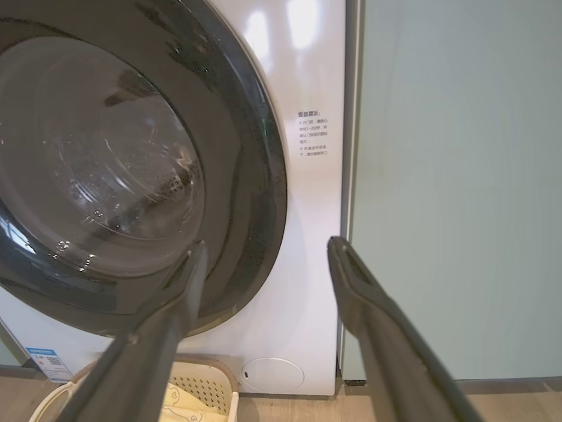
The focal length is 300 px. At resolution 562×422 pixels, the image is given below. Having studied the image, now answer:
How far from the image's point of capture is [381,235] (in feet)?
1.157

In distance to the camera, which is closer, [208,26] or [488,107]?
[208,26]

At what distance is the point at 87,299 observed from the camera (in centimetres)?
39.1

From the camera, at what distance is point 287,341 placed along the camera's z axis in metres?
0.452

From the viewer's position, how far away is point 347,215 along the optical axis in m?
0.340

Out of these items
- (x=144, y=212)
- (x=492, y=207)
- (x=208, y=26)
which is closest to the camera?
(x=208, y=26)

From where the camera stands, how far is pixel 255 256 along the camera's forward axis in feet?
1.044

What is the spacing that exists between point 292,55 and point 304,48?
0.039 ft

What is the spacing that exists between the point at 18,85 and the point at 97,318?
31.1 centimetres

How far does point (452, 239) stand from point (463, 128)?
0.134 meters

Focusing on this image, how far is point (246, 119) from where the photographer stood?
25.4cm

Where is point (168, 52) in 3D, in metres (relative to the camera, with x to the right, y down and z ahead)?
(-0.099, -0.139, 0.245)

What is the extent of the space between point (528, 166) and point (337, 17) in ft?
0.833

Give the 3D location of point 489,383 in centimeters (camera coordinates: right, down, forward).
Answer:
(40.7, 33.7, 56.0)

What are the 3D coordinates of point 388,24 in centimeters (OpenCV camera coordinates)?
(9.2, -16.1, 24.9)

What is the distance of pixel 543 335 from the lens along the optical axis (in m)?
0.441

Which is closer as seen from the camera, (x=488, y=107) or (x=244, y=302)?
(x=488, y=107)

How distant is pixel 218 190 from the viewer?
30.4 cm

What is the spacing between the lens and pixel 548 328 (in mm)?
434

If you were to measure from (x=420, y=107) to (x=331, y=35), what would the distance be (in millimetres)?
109

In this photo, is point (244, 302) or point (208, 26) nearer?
point (208, 26)

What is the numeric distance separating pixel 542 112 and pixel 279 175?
26.7 cm

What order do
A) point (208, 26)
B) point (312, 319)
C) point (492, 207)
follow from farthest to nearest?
point (312, 319), point (492, 207), point (208, 26)
